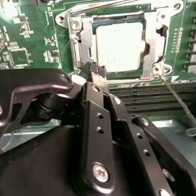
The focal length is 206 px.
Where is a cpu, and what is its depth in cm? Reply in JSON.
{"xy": [119, 44], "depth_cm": 17.8}
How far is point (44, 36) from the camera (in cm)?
18.4
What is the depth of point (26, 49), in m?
0.19
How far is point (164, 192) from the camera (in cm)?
7.4
